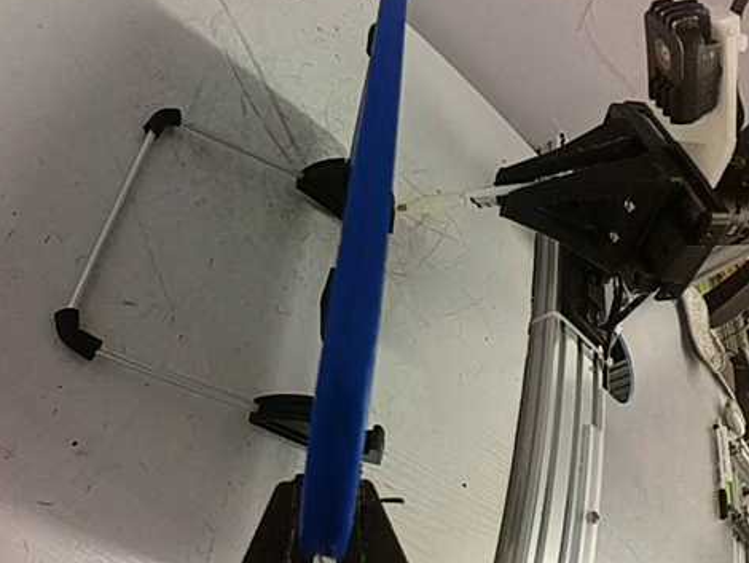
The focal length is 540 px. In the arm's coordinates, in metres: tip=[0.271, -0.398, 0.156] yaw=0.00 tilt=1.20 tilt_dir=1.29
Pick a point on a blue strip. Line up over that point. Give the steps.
Blue strip: pixel (348, 353)
Going straight down, the gripper lands at: (119, 529)
Error right in the image: about -0.027 m (measured in the arm's xy plane; from this camera angle, the point appears right of the landing spot)
Error up in the image: about 0.009 m
Image right, in the arm's axes = (cos(yaw), sin(yaw)) = (cos(0.00), sin(0.00)) = (1.000, 0.000)
Image up, in the arm's axes = (-sin(yaw), cos(yaw)) = (0.000, 1.000)
Move = error right * image right + error up * image up = -0.027 * (1.000, 0.000) + 0.009 * (0.000, 1.000) = (-0.027, 0.009) m
Target = tip + move = (0.271, -0.398) + (-0.027, 0.009) = (0.244, -0.389) m
Distance to move = sqrt((-0.027)^2 + 0.009^2) = 0.028 m
Lined up already (within 0.02 m)? 0.028 >= 0.02, so no
